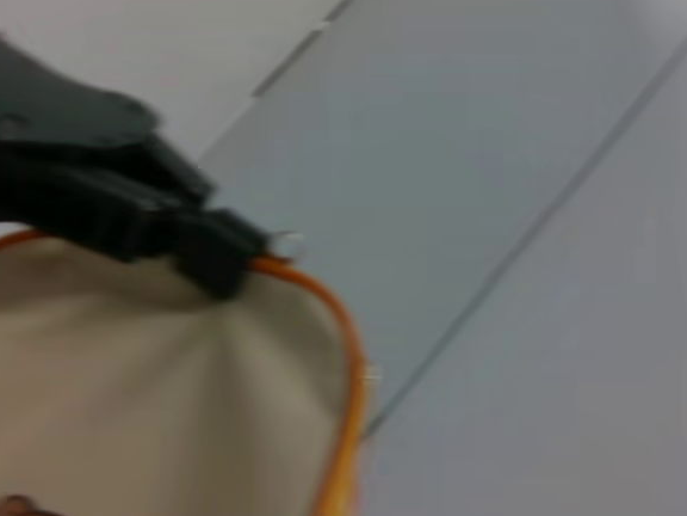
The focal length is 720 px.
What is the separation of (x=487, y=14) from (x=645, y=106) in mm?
196

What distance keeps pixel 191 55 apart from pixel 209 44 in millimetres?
22

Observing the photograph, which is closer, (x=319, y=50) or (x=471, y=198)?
(x=471, y=198)

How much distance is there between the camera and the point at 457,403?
540 millimetres

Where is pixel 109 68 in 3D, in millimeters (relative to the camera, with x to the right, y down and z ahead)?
(-227, -183, 712)

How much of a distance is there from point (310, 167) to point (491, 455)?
34.2 centimetres

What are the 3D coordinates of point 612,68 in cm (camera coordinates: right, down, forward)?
(22.8, -16.0, 61.5)

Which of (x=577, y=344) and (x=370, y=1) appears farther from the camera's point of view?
(x=370, y=1)

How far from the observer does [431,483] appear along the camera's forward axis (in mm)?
520

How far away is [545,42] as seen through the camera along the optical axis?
0.66 m

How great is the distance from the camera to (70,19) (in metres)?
0.67

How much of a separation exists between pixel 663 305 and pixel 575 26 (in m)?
0.28

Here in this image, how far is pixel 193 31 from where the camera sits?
0.74 meters

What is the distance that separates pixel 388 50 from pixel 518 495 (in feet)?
1.50

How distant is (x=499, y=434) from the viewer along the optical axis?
0.52 meters

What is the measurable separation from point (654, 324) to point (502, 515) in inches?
6.61

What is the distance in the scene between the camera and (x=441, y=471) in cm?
52.0

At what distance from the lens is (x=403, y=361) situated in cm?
58.1

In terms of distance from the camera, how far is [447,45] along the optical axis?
710 millimetres

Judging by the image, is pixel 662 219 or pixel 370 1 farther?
pixel 370 1

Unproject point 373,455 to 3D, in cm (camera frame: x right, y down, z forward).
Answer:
(2.3, 15.1, 55.3)
